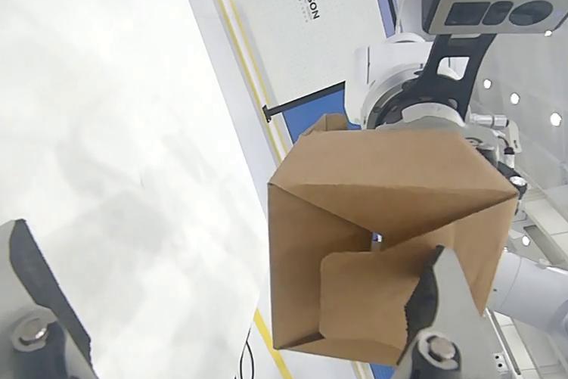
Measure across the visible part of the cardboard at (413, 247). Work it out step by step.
Real size ~ 8.1 cm
Edge pixels: (269, 225), (498, 260)
Size in pixels = sqrt((498 - 269)**2 + (260 - 225)**2) = 232 px
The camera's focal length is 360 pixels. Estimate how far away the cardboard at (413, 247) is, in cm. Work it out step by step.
Distance from the camera = focal length * real size / size in pixels = 360 * 8.1 / 232 = 12.6 cm
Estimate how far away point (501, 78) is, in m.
5.639
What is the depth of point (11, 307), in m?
0.078
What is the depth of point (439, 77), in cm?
24.4
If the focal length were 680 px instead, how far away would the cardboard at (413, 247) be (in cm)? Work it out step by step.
Distance from the camera = focal length * real size / size in pixels = 680 * 8.1 / 232 = 23.7 cm
